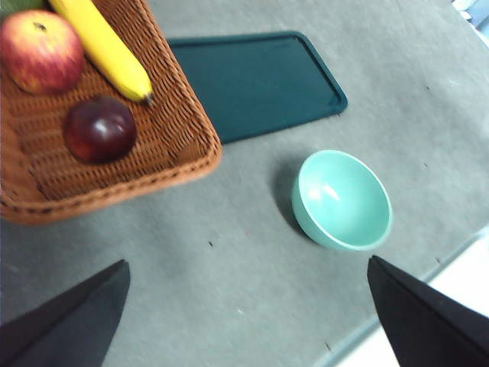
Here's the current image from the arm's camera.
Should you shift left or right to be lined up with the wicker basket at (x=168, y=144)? Left, judging by the image.
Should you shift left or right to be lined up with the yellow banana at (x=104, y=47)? Left, judging by the image.
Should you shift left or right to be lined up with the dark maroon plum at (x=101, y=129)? Left, judging by the image.
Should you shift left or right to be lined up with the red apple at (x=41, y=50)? Left, judging by the image.
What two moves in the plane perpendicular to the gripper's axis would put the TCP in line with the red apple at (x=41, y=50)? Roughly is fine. The in-plane displacement from the gripper axis to the red apple at (x=41, y=50) amounts to 18 cm to the left and 7 cm up.
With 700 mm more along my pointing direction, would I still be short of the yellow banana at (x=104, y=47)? no
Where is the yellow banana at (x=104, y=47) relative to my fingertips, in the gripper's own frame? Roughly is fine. Go 15 cm to the left, 8 cm up and 28 cm forward.
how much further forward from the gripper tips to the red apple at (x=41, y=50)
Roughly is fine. Estimated 22 cm.
